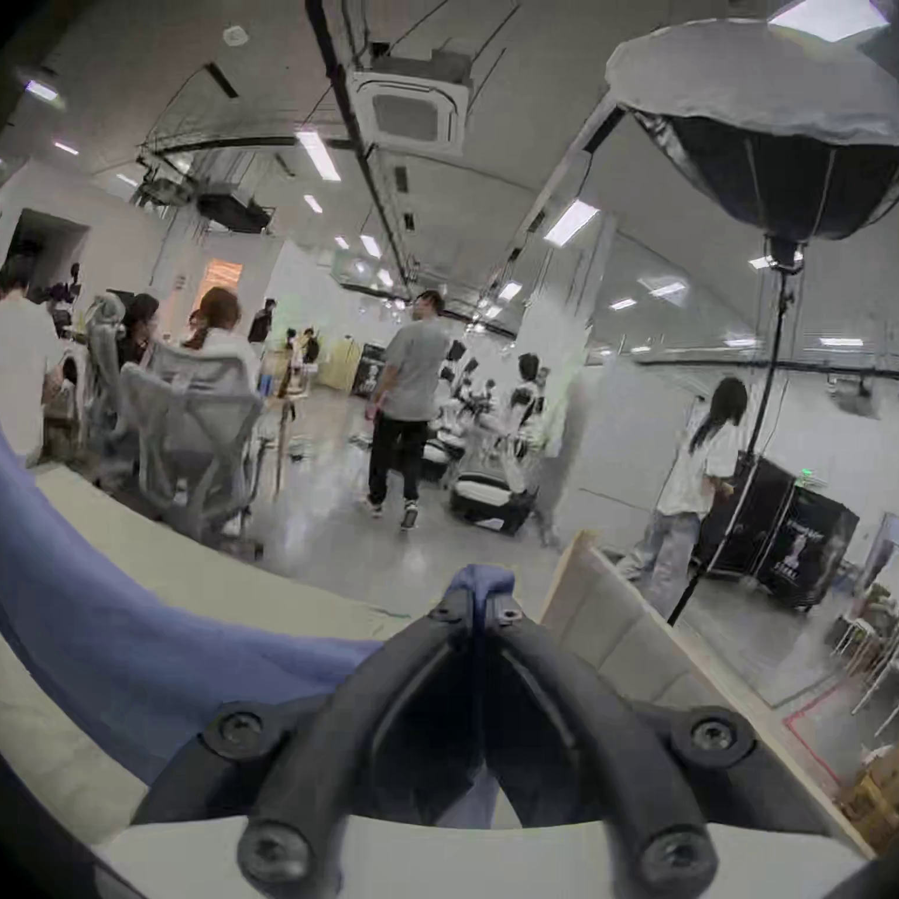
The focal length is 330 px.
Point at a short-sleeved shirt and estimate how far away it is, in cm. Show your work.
Pixel: (417, 351)
Edges: (404, 420), (423, 320)
Span in the image = √((423 − 404)² + (420 − 320)²) = 102 px
True span ≈ 69.0 cm
Distance from the camera = focal length × true span / span in the image = 330 × 69.0 / 102 = 223.2 cm
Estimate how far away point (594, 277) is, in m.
5.042
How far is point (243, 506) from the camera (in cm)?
110.3
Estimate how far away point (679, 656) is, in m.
0.438
